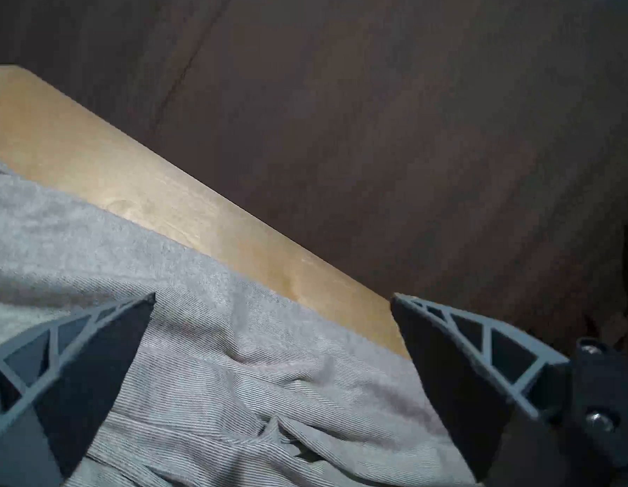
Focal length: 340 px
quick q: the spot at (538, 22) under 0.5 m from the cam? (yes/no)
No.
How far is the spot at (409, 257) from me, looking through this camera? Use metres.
1.158 m.
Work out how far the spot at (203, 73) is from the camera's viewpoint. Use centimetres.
83.9 cm.
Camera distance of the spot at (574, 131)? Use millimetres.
1034 mm.
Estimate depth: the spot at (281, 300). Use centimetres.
33.7 cm.
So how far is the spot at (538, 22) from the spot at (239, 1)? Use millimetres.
865 mm.
